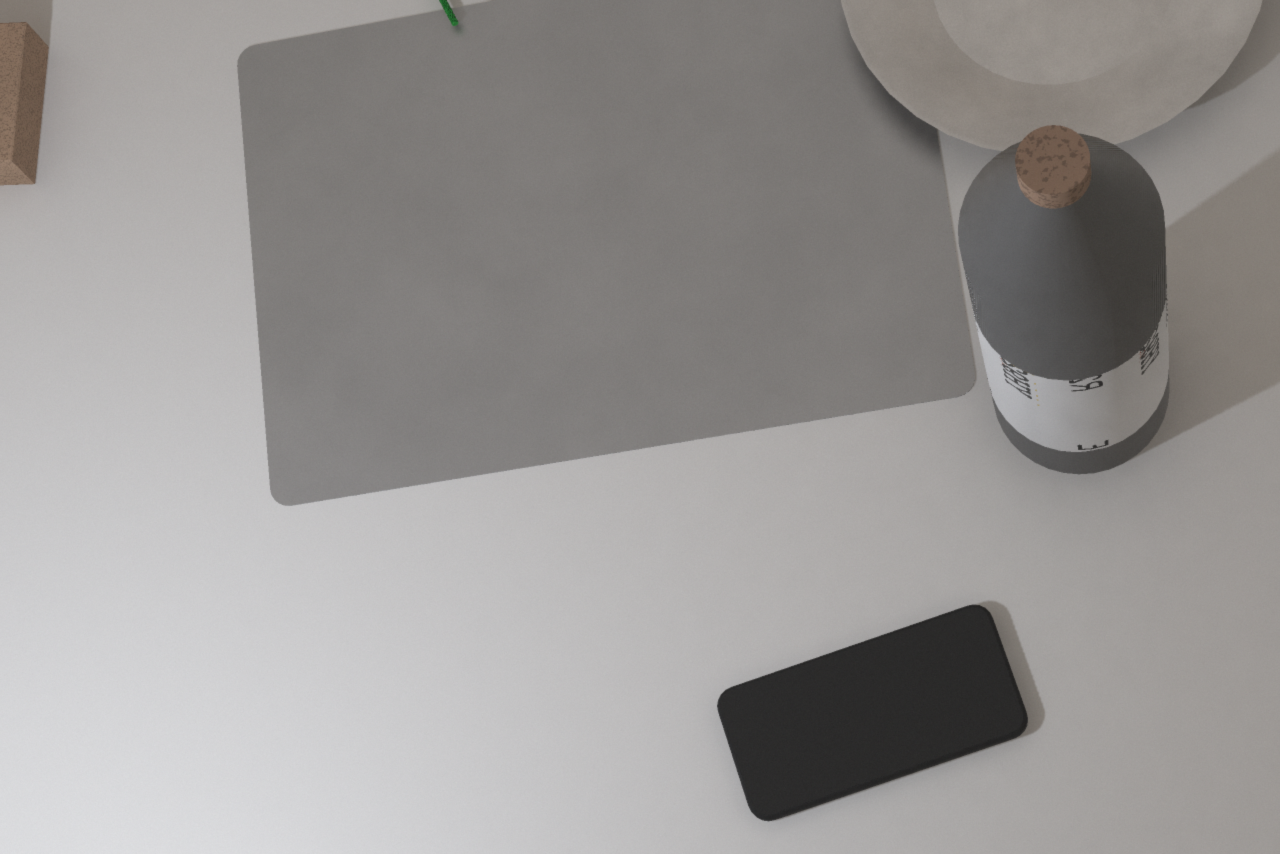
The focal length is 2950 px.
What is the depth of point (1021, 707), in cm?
143.3
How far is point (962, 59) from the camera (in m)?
1.538
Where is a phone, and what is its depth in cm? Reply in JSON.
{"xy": [872, 712], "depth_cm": 144.5}
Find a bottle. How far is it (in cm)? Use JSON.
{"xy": [1069, 298], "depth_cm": 124.0}
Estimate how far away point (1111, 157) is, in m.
1.243
